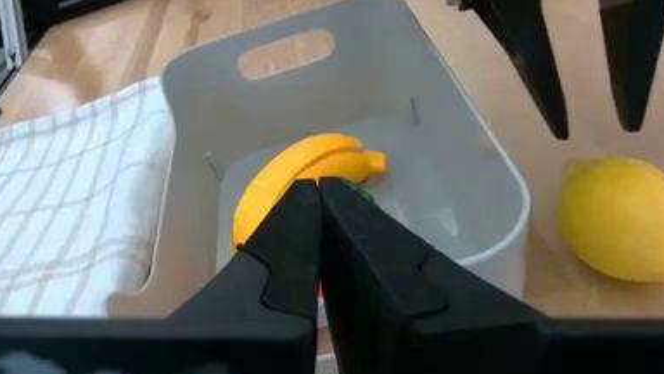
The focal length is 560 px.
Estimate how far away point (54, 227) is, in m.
0.334
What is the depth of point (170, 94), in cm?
31.0
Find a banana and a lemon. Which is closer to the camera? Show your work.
Banana: at (324, 154), depth ≈ 28.9 cm
Lemon: at (628, 220), depth ≈ 19.5 cm
Compare the depths: 19.5 < 28.9
Closer to the camera: lemon
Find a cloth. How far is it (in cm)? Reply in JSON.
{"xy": [12, 238], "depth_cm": 33.9}
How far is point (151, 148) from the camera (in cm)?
36.6
